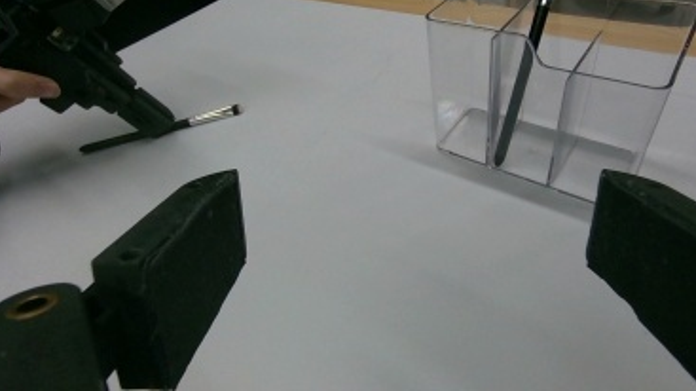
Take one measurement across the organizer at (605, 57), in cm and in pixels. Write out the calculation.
Physical span ≈ 12.5 cm
Edges: (430, 80), (664, 103)
Span in the image = √((664 − 430)² + (103 − 80)²) = 235 px
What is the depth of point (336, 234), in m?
0.259
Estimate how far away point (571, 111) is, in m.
0.214
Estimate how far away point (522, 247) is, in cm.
23.2
